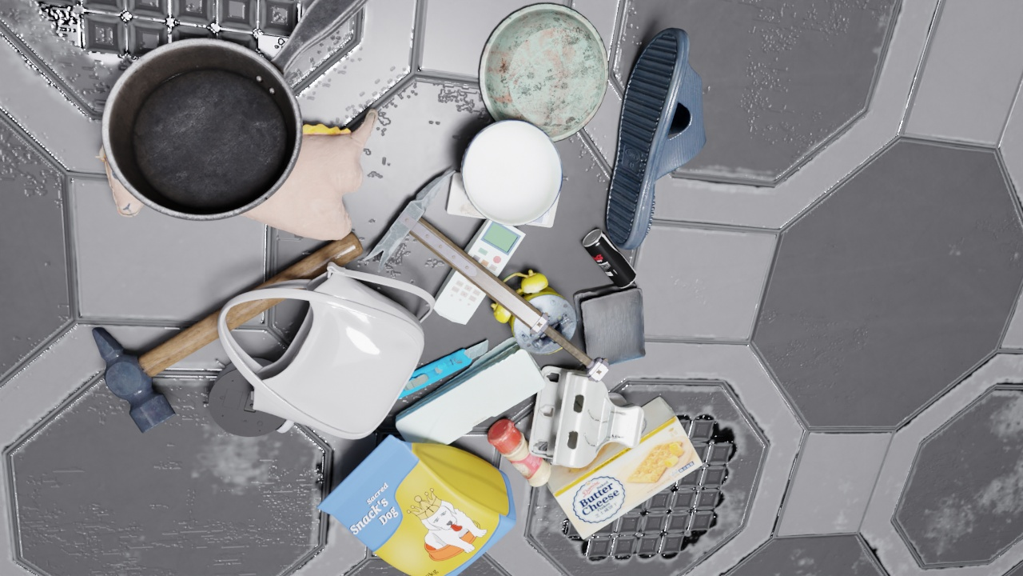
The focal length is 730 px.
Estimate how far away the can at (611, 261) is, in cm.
94.3
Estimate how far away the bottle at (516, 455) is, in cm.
101.2
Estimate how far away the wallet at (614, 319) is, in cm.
98.4
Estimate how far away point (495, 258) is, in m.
0.90
